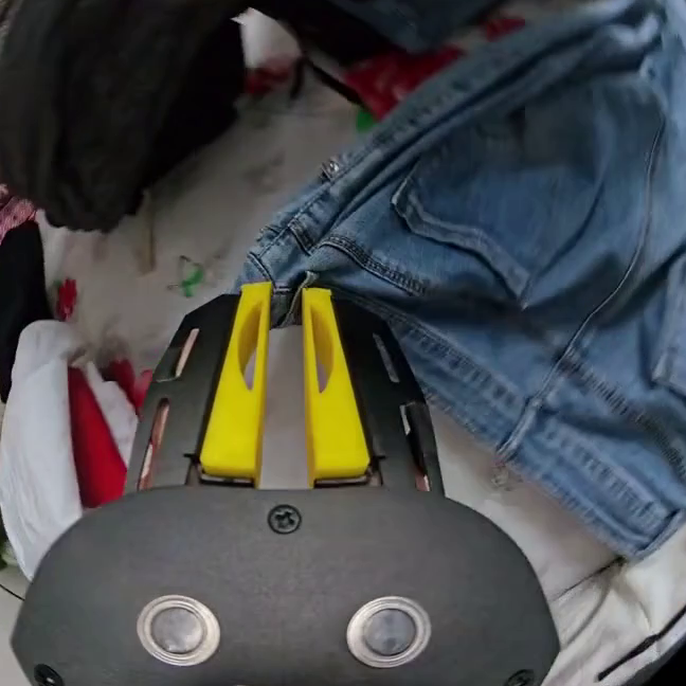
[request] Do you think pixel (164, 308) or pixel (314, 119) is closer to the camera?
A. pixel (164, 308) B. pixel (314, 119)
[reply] B
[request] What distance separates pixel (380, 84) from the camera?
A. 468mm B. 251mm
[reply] B
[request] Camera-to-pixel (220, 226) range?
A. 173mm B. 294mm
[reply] B
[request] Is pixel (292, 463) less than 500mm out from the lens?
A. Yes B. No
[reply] A
